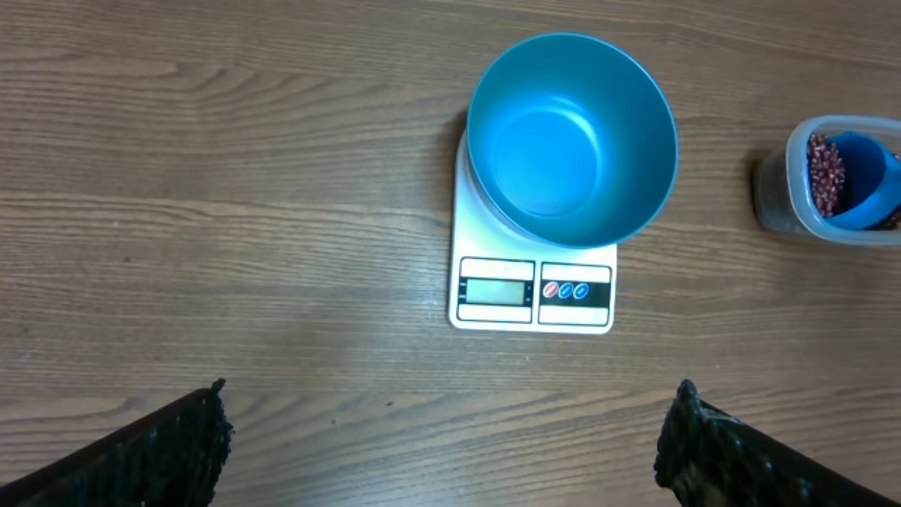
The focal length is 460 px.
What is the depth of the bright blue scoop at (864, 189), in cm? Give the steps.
Actual span ≈ 9.1 cm
Endpoints: (863, 229), (866, 137)
Apparent span = √((866 − 863)² + (229 − 137)²) = 92 px
Depth = focal length × actual span ÷ apparent span = 460 × 9.1 ÷ 92 = 45.5 cm
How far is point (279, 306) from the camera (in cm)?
38.4
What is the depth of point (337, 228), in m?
0.401
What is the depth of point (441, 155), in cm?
42.6
